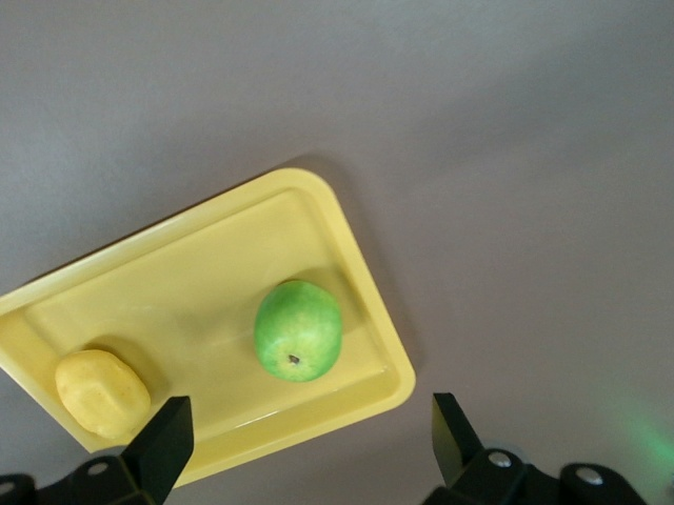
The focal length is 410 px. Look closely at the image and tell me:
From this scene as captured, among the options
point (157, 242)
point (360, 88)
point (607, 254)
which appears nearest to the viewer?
point (360, 88)

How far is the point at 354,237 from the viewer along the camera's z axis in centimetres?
36.3

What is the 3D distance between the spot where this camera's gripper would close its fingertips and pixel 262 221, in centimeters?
21.1

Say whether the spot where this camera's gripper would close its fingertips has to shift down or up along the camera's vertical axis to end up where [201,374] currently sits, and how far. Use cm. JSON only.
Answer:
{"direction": "down", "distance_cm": 6.2}

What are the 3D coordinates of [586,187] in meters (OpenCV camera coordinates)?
(0.218, -0.059, 0.358)

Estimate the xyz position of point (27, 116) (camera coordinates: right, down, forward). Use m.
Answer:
(-0.234, -0.104, 0.304)

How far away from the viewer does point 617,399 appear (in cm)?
47.1

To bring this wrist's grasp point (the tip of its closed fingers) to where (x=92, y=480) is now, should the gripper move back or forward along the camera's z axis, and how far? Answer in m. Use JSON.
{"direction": "back", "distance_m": 0.065}

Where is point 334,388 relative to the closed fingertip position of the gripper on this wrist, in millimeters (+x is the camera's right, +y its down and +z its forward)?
(5, 83, 269)

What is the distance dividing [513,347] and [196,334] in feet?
1.062

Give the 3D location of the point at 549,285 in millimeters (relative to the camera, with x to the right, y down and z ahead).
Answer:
(206, 31, 398)

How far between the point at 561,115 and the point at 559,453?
1.359 feet

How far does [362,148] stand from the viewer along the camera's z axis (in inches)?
13.03

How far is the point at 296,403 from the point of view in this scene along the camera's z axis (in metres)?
0.438

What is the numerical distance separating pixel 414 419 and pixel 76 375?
34.4cm

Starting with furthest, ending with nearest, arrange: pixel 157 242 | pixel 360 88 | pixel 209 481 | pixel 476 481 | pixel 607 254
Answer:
pixel 209 481 > pixel 607 254 > pixel 157 242 > pixel 360 88 > pixel 476 481

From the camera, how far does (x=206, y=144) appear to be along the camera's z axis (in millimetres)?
321

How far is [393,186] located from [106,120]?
0.231 meters

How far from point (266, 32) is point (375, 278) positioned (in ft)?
0.725

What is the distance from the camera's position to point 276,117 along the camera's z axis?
0.316m

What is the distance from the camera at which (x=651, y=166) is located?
0.353 m

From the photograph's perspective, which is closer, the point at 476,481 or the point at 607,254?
the point at 476,481

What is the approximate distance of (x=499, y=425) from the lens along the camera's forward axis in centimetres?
47.6

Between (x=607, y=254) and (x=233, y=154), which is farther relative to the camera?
(x=607, y=254)

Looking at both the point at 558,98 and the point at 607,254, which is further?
the point at 607,254

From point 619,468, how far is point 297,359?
48.5 centimetres

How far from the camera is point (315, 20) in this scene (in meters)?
0.291
